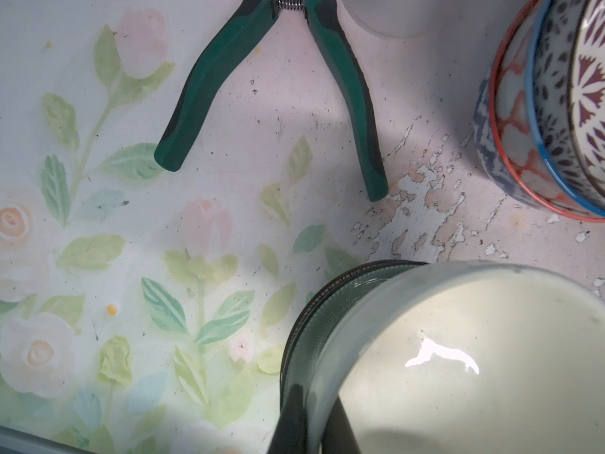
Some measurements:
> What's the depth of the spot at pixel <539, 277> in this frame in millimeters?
Approx. 68 mm
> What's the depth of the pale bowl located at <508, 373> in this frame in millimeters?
Approx. 104 mm
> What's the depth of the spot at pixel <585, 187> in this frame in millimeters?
Approx. 101 mm
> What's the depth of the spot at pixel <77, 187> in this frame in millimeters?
Approx. 201 mm
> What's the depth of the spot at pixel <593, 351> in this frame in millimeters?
Approx. 77 mm
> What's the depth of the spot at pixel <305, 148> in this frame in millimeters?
Approx. 190 mm
